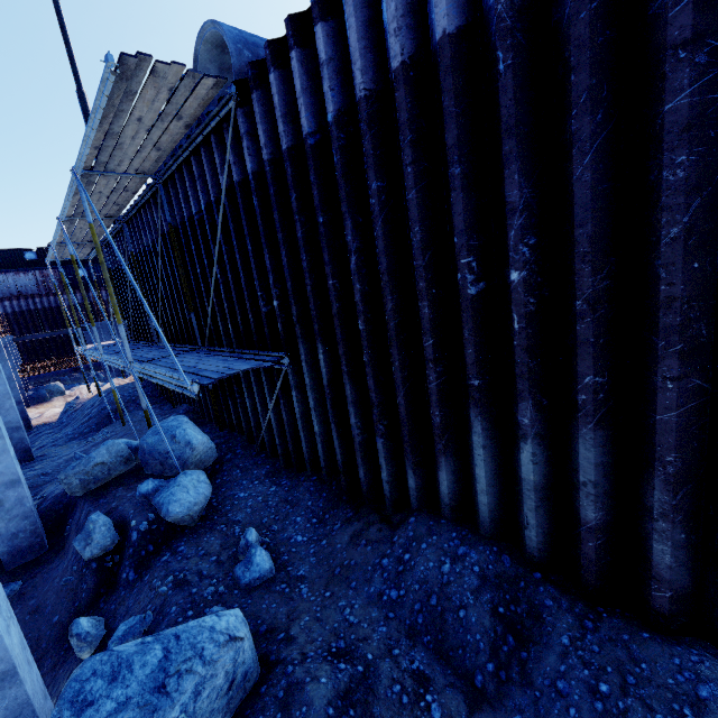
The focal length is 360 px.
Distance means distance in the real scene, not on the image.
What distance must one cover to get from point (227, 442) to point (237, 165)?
5872mm

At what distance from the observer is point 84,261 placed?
38.3m

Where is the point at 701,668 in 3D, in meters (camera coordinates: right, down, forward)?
(2.53, 2.28, 2.65)

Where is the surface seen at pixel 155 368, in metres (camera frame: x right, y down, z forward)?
(-3.61, 0.17, 6.37)

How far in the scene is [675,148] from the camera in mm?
2178

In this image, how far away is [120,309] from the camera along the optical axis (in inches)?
565

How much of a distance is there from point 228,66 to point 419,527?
9065mm

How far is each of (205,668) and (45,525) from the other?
6.68 m

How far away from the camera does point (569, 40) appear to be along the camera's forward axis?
7.94ft

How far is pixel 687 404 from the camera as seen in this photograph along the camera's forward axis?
2.49 meters

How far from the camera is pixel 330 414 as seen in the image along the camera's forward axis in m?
5.63

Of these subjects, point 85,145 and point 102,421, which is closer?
point 85,145

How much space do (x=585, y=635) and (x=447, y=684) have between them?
1266 millimetres

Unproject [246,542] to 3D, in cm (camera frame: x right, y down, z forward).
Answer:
(-162, 263, 514)

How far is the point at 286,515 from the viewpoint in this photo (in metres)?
5.93

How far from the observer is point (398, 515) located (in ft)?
15.9

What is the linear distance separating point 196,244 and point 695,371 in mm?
8327

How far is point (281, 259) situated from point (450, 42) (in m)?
3.60

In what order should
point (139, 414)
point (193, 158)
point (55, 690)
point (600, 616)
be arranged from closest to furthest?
1. point (600, 616)
2. point (55, 690)
3. point (193, 158)
4. point (139, 414)

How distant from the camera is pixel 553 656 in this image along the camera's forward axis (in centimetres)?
305

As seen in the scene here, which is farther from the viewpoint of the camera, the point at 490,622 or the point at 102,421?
the point at 102,421

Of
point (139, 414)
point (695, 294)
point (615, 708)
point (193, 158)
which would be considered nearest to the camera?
point (695, 294)

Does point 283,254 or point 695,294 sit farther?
point 283,254
